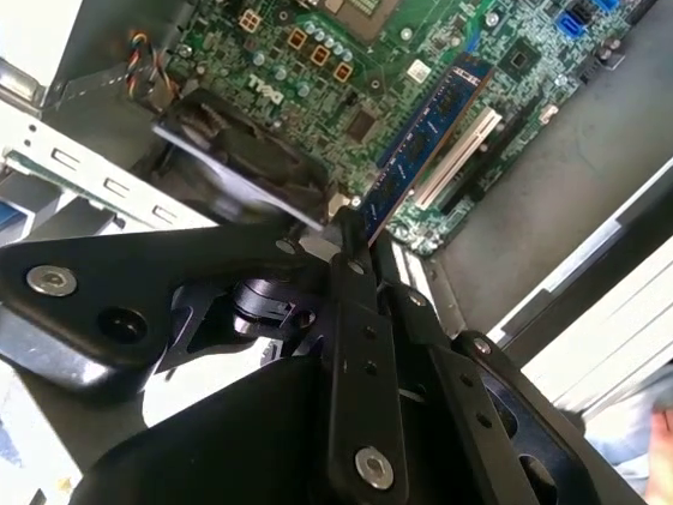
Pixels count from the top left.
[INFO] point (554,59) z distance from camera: 32.4 centimeters
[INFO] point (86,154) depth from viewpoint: 19.2 centimeters
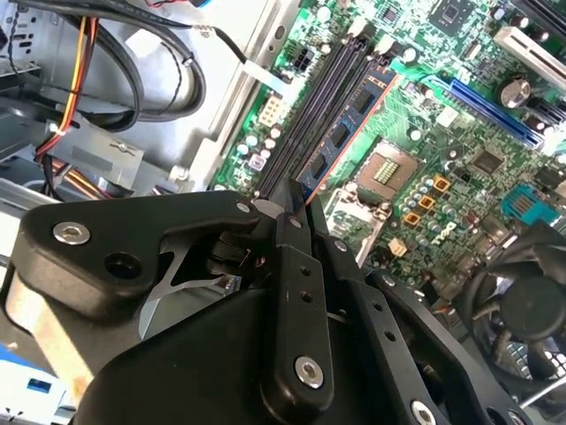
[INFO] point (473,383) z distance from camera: 8.2 centimeters
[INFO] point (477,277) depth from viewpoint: 27.7 centimeters
